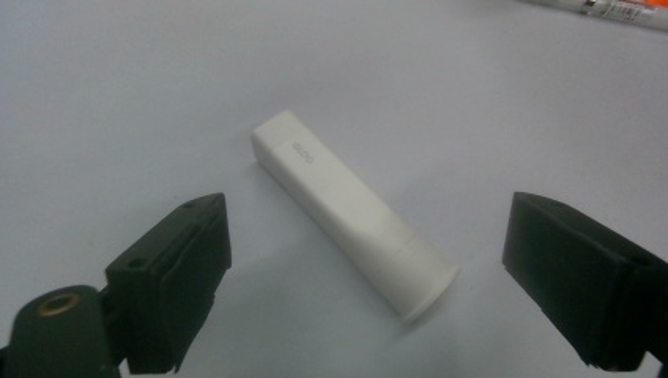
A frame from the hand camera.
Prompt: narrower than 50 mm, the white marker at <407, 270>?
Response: Yep.

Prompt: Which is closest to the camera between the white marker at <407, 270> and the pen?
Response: The closer one is the white marker.

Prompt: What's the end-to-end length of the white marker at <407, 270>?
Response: around 89 mm

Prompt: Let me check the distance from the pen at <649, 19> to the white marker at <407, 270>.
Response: It's about 242 mm.

